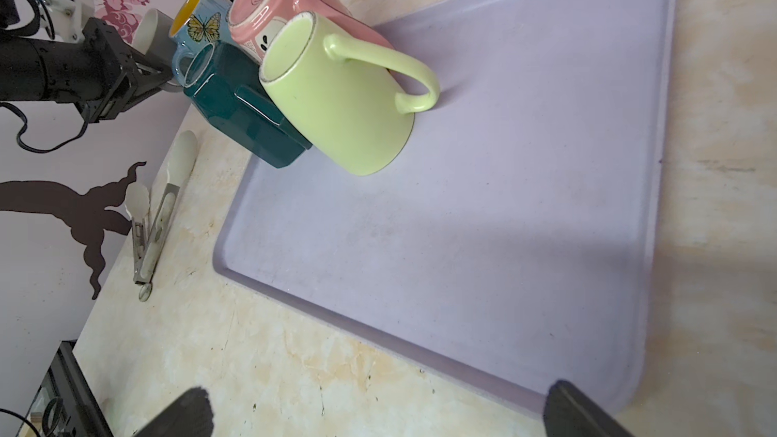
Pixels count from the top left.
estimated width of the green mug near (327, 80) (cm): 7.7
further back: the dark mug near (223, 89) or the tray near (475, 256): dark mug
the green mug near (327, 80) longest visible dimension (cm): 12.1
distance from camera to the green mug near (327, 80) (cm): 23.1
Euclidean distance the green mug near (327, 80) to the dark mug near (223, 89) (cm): 12.9
